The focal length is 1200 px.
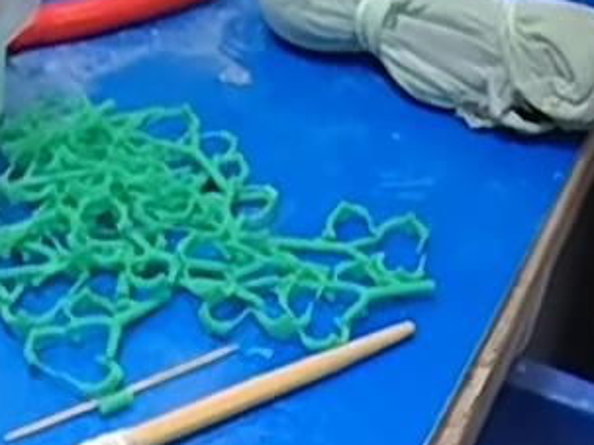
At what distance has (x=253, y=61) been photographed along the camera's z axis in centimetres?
42.6

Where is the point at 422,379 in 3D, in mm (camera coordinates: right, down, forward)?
(31, 39, 300)

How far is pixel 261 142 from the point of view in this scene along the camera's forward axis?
389 millimetres

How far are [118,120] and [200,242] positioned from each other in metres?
0.068

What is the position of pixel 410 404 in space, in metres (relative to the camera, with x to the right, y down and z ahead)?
(0.028, 0.045, 0.293)

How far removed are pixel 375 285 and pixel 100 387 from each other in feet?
0.260

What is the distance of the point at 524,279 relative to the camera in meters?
0.342

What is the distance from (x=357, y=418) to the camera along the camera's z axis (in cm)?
29.0

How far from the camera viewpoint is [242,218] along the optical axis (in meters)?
0.344

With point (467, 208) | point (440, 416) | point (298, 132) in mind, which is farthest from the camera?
point (298, 132)

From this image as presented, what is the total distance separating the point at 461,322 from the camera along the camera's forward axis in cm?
31.7

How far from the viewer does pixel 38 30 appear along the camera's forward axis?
42.4cm

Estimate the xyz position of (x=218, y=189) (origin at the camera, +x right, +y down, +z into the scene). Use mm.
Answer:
(-23, -10, 357)

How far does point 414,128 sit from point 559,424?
0.359 ft

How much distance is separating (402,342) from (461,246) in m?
0.046

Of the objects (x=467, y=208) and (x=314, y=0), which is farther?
(x=314, y=0)

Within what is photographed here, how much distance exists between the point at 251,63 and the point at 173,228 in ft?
0.344

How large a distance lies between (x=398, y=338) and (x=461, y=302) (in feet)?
0.081

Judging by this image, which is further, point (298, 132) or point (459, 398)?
point (298, 132)

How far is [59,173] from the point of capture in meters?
0.350

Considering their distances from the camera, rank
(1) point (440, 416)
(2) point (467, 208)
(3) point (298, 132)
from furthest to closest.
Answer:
(3) point (298, 132) → (2) point (467, 208) → (1) point (440, 416)

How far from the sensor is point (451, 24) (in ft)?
1.267

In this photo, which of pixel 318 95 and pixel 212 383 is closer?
pixel 212 383
